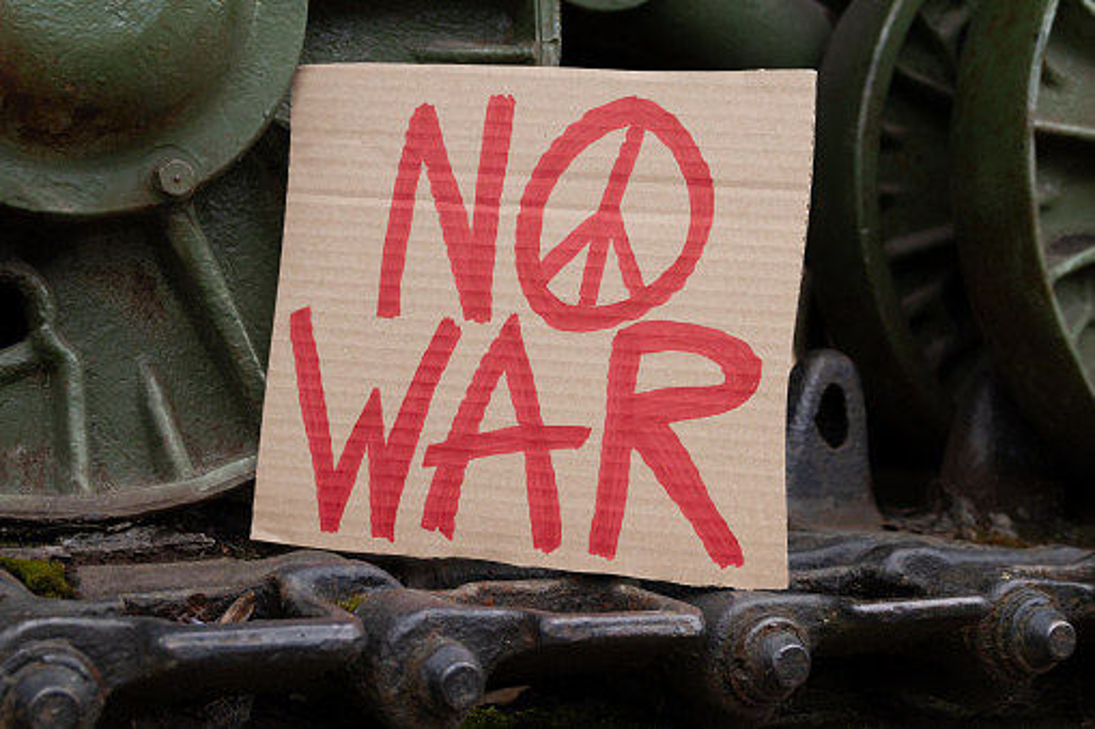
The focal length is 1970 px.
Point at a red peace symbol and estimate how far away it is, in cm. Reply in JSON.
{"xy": [609, 220], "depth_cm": 119.2}
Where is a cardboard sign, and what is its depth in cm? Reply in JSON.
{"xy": [541, 319], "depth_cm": 118.7}
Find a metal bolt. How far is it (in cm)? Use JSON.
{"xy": [454, 678], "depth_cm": 99.7}
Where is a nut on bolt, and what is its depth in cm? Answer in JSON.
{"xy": [769, 661], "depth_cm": 109.7}
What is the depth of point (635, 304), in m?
1.186
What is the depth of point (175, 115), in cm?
116.8
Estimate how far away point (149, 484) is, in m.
1.189
